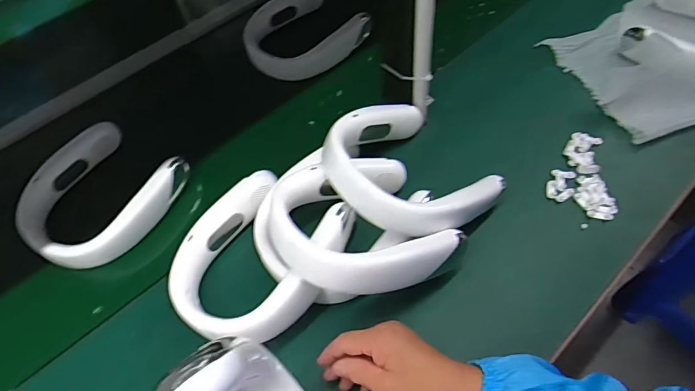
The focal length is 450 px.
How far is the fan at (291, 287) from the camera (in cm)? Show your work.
Edges: (276, 176), (196, 332)
Physical size ≈ 21.0 cm
Size in pixels = √((276 - 196)² + (332 - 176)²) = 175 px
Depth = focal length · physical size / size in pixels = 450 · 21.0 / 175 = 54.0 cm
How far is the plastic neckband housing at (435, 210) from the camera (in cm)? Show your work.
Edges: (338, 119), (466, 223)
Physical size ≈ 21.0 cm
Size in pixels = √((466 - 338)² + (223 - 119)²) = 165 px
Depth = focal length · physical size / size in pixels = 450 · 21.0 / 165 = 57.3 cm
